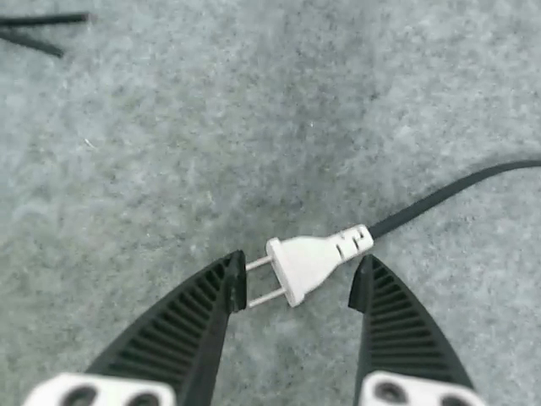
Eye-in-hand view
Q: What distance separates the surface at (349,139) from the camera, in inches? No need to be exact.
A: 6 inches.
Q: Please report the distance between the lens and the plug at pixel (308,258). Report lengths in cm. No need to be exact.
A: 14 centimetres.
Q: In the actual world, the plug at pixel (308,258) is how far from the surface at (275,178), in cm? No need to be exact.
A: 4 centimetres.
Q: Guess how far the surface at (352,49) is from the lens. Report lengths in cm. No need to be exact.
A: 17 centimetres.
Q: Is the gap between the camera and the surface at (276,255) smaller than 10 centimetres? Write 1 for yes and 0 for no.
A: 0
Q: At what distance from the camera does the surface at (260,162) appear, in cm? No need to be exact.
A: 16 centimetres.
